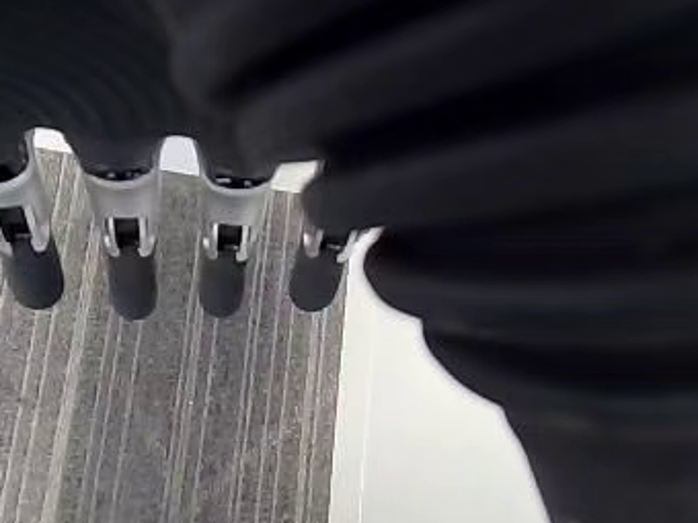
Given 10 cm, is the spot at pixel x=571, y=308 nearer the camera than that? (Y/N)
Y
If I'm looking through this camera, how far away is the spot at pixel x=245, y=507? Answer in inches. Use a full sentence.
The camera sees the spot at pixel x=245, y=507 at a depth of 21.6 in.
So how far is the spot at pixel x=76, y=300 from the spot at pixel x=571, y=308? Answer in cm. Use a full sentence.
The distance from the spot at pixel x=76, y=300 to the spot at pixel x=571, y=308 is 57.1 cm.
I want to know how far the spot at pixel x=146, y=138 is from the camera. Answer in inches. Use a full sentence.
The z-distance from the camera to the spot at pixel x=146, y=138 is 3.2 in.
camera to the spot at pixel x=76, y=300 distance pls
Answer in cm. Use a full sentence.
From the lens, the spot at pixel x=76, y=300 is about 56.2 cm away.
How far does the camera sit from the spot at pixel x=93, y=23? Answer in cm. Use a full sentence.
From the viewpoint of this photo, the spot at pixel x=93, y=23 is 6.4 cm away.
